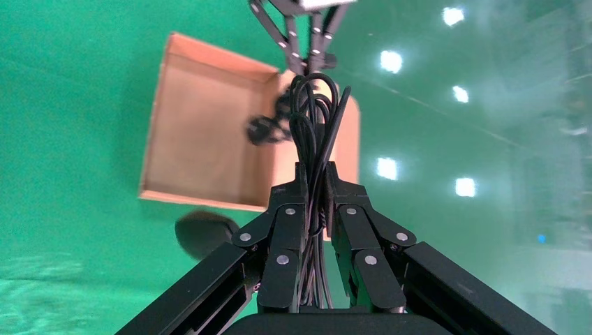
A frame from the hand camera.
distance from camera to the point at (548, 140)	1129 mm.
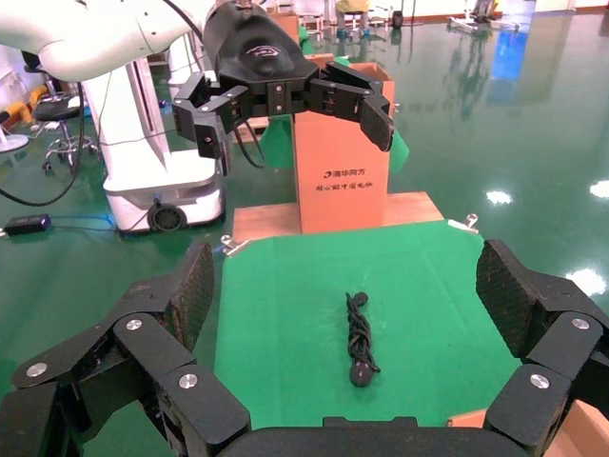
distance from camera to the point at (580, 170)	2309 mm.
